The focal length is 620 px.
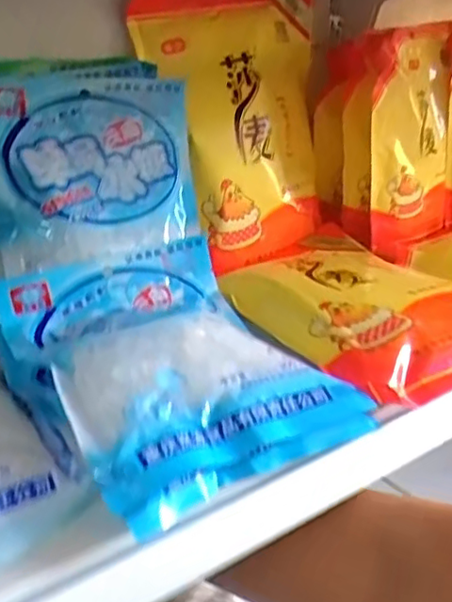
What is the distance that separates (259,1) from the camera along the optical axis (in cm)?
62.2

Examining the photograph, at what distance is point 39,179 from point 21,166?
0.015m

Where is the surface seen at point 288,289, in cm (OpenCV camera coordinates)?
(4.8, -0.8, 46.9)

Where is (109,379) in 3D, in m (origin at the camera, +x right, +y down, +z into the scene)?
(-0.064, 0.043, 0.336)

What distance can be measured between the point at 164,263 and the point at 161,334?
106mm

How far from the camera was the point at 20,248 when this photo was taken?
0.440 m

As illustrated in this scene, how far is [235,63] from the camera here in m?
0.574

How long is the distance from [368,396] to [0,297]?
0.249 m

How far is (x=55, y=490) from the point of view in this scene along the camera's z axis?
0.292 meters

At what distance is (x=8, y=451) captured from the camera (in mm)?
314

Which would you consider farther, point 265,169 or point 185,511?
point 265,169

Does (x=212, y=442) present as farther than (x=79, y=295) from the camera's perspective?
No

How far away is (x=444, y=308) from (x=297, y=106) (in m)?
0.294

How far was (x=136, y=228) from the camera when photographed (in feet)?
1.521

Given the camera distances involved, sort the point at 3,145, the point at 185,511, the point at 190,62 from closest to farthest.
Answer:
1. the point at 185,511
2. the point at 3,145
3. the point at 190,62

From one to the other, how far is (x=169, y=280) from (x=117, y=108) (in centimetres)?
13.6

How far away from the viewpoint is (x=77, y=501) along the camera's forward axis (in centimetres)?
29.0

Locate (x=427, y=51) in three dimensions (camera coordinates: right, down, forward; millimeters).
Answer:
(209, -258, 646)

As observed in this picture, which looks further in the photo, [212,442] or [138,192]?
[138,192]

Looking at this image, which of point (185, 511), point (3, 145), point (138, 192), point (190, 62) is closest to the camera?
point (185, 511)

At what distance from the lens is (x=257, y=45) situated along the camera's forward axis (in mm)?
579

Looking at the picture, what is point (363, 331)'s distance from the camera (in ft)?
1.306

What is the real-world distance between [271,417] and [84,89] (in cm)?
29.0
